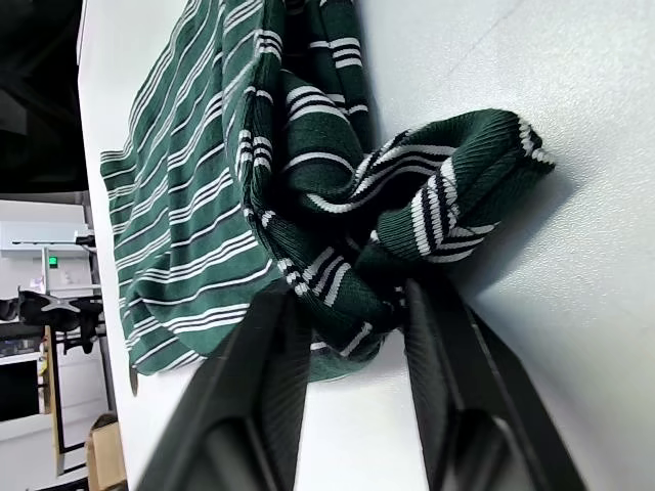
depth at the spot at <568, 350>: 7.2 centimetres
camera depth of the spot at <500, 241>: 7.9 centimetres
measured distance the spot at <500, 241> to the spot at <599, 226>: 1.9 centimetres
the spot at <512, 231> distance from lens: 7.7 centimetres
